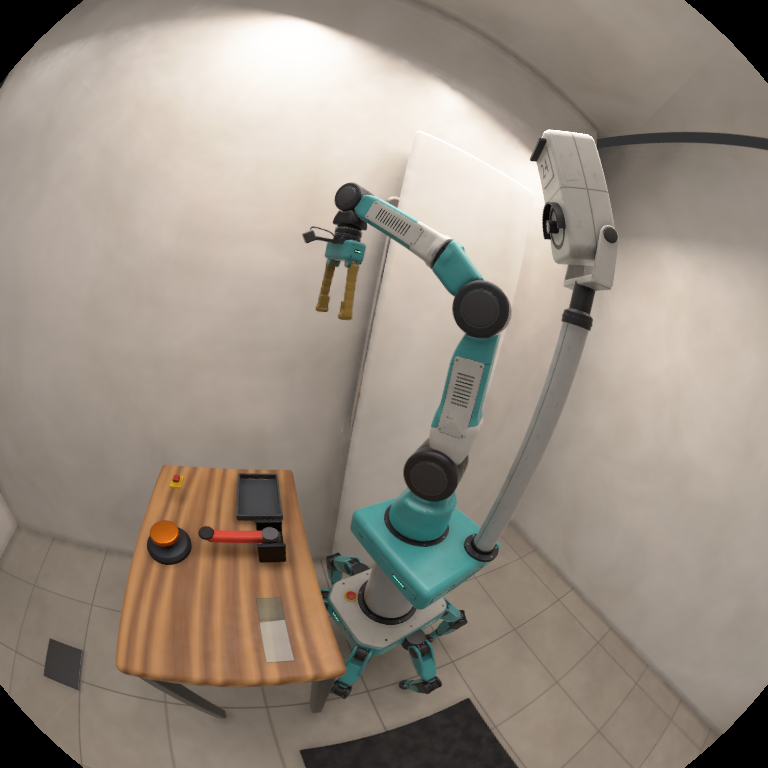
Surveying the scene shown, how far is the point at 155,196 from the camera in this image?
56.0cm

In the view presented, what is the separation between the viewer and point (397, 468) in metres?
1.12

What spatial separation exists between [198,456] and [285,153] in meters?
1.07

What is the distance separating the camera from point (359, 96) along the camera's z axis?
64.3 centimetres

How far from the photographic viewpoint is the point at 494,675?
0.77 metres

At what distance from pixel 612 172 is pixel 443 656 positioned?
9.194 ft

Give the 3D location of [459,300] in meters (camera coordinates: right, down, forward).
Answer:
(0.130, -0.144, 0.482)

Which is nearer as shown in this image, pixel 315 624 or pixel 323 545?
pixel 315 624

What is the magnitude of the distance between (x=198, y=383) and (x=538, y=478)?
1967mm

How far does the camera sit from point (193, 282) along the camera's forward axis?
71.6 cm

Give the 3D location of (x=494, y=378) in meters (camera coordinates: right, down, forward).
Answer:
(0.508, -0.025, 1.287)

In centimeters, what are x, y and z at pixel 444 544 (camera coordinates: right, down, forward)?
(14.1, 37.4, 60.6)

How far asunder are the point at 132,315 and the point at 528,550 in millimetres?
2399

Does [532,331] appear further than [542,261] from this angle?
Yes

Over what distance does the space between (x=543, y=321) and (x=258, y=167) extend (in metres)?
1.36

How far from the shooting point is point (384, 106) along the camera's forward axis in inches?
26.92

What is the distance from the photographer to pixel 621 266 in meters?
1.19

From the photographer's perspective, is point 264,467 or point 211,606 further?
point 264,467

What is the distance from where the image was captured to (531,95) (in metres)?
0.79

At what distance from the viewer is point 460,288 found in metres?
0.48

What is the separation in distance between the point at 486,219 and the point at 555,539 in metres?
1.85

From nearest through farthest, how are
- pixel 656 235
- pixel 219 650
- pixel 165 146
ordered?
pixel 219 650 → pixel 165 146 → pixel 656 235

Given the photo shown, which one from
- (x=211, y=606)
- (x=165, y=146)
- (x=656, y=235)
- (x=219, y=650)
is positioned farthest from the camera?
(x=656, y=235)
